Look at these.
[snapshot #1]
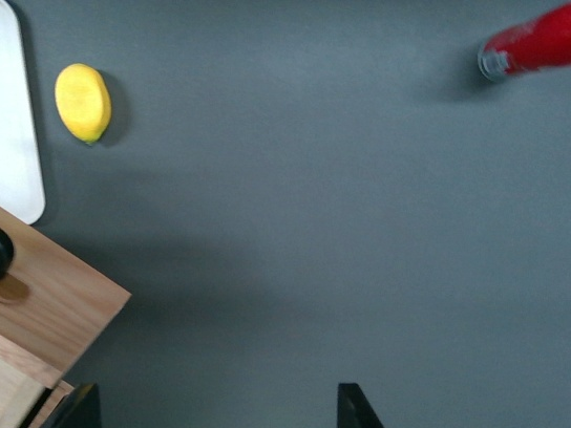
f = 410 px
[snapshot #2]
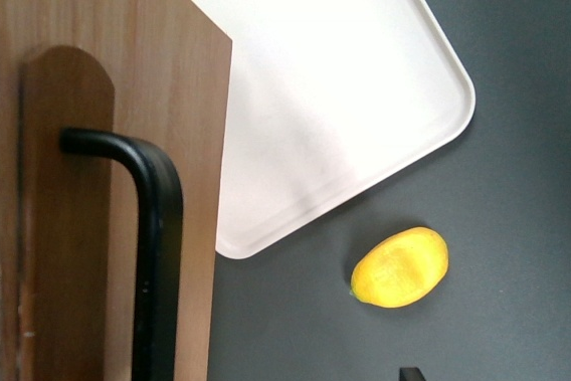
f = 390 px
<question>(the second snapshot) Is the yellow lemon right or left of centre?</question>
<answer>Right</answer>
